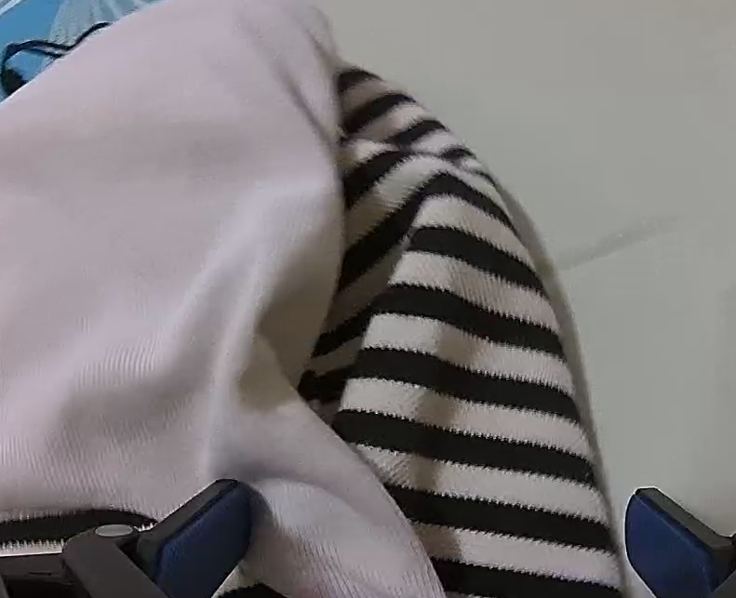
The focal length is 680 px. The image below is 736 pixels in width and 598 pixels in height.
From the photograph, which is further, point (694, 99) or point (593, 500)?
point (694, 99)

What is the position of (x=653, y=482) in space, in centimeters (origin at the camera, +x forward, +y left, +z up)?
(16.5, -7.3, -4.7)

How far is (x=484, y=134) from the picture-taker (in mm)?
226

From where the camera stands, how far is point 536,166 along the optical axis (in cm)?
21.4

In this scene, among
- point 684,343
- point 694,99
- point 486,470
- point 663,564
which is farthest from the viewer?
point 694,99

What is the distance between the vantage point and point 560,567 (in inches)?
5.73

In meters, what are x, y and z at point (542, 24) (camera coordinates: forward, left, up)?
(0.237, -0.062, 0.101)

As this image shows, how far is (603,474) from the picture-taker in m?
0.17

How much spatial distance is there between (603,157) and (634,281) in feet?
0.14

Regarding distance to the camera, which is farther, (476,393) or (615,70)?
(615,70)

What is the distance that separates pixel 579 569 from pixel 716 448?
0.05 metres

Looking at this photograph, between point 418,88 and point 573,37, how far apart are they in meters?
0.06

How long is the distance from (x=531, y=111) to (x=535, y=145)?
0.01 metres

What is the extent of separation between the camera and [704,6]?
215mm

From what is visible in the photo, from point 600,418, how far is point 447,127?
0.11 meters

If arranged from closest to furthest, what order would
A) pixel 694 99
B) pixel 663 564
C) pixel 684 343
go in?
pixel 663 564 → pixel 684 343 → pixel 694 99

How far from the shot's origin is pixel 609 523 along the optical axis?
164 mm

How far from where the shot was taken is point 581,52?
22.6 cm

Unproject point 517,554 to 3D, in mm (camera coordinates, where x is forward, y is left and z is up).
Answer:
(145, -33, -57)

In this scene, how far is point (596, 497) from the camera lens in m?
0.16

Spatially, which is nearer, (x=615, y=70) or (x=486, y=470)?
(x=486, y=470)

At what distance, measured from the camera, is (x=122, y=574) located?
80mm

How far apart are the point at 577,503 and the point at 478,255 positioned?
6.5 cm
